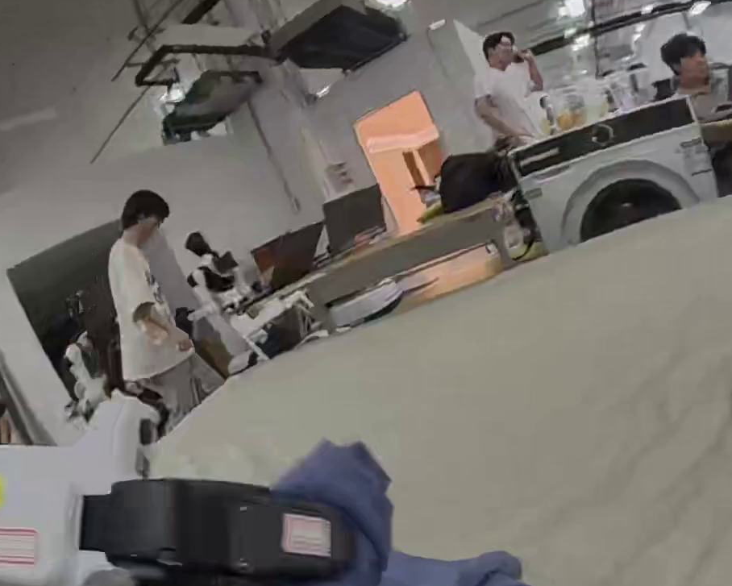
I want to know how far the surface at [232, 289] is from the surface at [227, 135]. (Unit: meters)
~3.24 meters

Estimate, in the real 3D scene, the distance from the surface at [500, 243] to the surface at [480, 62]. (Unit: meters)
~5.71 meters

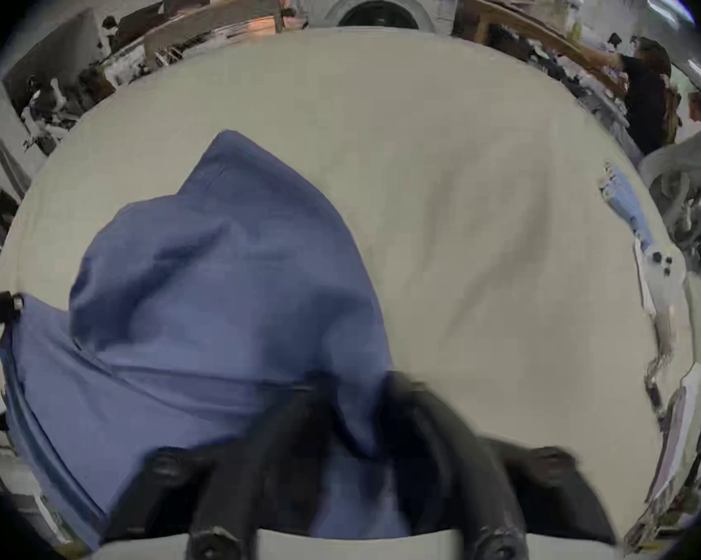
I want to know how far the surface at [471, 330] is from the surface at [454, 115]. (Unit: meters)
~0.21 meters

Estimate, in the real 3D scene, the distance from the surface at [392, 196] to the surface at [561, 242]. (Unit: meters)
~0.14 meters

